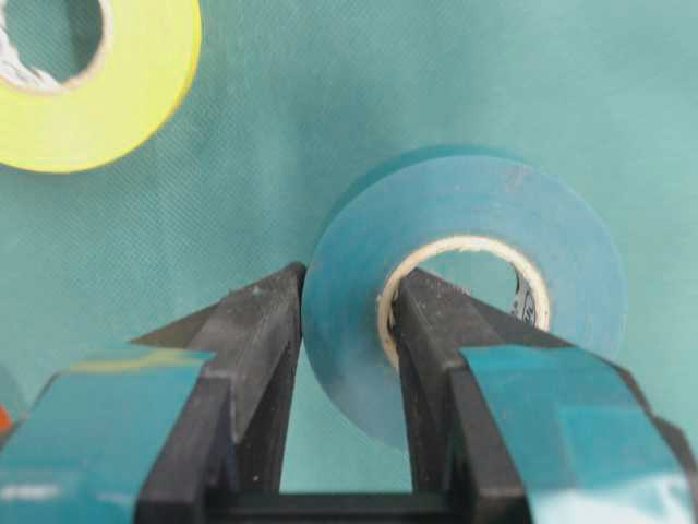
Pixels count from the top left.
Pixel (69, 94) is 18 millimetres above the table.
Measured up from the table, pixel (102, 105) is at 18 millimetres.
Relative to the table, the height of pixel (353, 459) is 0 millimetres.
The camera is 210 millimetres above the table.
